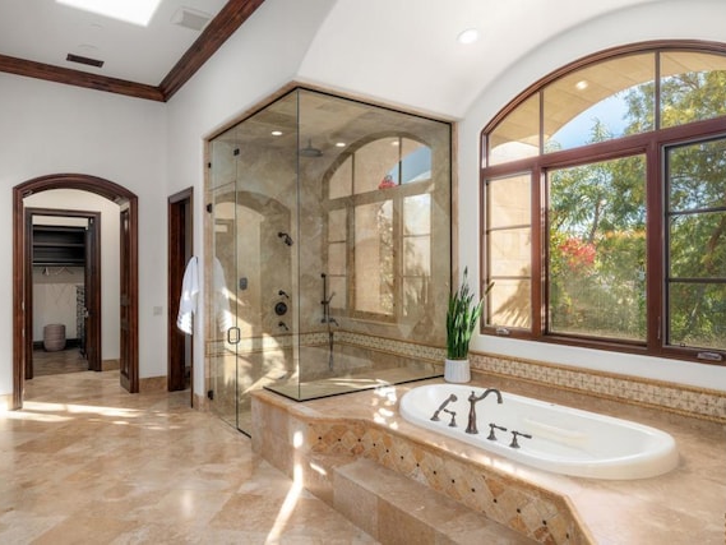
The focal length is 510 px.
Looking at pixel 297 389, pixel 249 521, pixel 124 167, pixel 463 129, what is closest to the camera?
pixel 249 521

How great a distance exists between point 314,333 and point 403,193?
1.32 meters

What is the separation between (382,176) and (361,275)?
0.79 m

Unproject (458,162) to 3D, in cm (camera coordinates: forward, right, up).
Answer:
(418, 78, 90)

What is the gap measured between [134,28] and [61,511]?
364 cm

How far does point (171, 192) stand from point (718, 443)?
5.15 m

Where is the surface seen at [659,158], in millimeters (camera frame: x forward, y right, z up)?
(3026, 1737, 667)

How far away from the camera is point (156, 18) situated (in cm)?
403

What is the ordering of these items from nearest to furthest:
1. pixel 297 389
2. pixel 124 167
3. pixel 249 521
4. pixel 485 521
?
pixel 485 521
pixel 249 521
pixel 297 389
pixel 124 167

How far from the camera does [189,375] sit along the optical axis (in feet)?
19.0

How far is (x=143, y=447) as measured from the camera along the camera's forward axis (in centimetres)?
381

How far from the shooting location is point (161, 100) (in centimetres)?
560

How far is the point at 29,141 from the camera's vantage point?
4.90 m

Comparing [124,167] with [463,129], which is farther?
[124,167]

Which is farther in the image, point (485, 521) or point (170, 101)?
point (170, 101)

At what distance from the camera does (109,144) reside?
5.35m

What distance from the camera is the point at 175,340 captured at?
5.56 m

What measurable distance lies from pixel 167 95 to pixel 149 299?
224cm

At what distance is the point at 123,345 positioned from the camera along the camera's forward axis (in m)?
5.80

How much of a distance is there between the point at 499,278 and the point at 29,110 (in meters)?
4.70

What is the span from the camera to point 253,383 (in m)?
4.09

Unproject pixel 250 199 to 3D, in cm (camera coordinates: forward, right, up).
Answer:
(420, -93, 60)

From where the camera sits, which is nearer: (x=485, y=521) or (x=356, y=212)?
(x=485, y=521)
